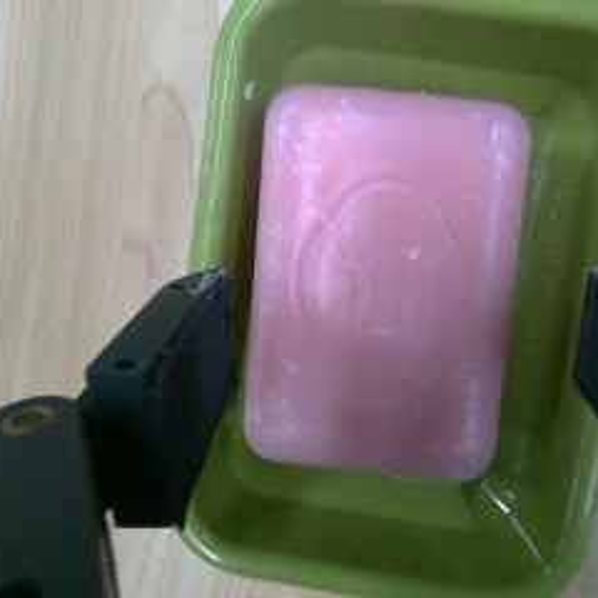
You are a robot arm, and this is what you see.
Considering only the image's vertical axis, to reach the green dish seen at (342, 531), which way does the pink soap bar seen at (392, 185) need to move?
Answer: down
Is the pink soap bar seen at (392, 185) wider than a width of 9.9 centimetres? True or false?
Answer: false
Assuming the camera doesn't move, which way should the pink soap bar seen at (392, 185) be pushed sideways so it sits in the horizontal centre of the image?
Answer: left
